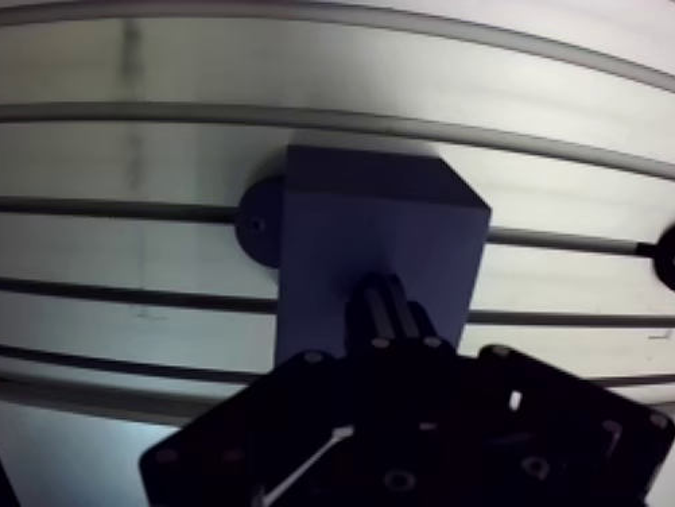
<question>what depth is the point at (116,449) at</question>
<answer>approx. 0.295 m</answer>
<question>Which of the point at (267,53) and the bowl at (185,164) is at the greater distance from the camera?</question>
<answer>not in frame</answer>
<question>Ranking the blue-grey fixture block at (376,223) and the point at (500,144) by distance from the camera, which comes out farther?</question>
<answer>the point at (500,144)</answer>
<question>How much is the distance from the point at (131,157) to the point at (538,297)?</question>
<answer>approx. 0.232 m</answer>
